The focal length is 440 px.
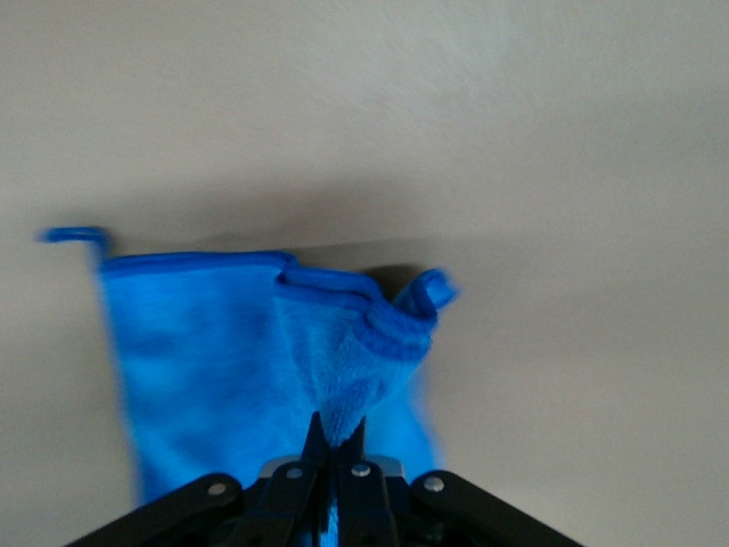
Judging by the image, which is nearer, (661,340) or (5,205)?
(5,205)

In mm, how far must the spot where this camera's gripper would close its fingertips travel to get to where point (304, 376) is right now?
39

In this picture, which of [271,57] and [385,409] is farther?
[385,409]

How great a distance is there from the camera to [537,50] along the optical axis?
19.2cm

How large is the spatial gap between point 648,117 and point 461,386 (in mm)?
160

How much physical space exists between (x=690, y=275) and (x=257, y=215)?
223 mm

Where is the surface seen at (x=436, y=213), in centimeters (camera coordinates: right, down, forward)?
(3.3, -3.0, 21.1)

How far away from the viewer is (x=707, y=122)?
20.5cm

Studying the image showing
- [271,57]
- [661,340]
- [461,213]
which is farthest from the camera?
[661,340]

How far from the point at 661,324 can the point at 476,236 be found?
11.6cm

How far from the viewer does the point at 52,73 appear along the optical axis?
7.29 inches

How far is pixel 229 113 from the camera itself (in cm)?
19.4

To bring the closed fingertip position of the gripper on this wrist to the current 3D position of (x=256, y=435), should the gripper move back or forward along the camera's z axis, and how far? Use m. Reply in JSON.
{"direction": "forward", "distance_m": 0.053}

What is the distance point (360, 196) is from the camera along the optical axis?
0.680 ft

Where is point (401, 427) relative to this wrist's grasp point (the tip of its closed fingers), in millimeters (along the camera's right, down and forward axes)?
(28, 19, 64)

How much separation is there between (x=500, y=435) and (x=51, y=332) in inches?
9.59

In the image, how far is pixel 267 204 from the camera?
0.676ft

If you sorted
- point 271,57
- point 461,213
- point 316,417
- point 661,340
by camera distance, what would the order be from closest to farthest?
point 316,417
point 271,57
point 461,213
point 661,340

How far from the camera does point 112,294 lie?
20.1cm

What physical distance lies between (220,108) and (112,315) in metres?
0.107

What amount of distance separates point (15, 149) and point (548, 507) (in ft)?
1.114

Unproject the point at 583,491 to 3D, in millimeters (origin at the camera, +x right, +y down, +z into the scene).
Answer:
(131, 131, 265)

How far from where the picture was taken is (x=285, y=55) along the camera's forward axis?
18.8cm

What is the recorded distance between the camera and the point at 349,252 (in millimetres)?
215

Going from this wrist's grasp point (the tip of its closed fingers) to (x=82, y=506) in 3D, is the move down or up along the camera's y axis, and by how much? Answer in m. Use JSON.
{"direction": "down", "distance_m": 0.072}

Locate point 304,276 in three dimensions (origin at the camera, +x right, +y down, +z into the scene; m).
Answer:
(-0.028, 0.000, 0.194)

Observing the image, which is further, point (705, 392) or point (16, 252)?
point (705, 392)
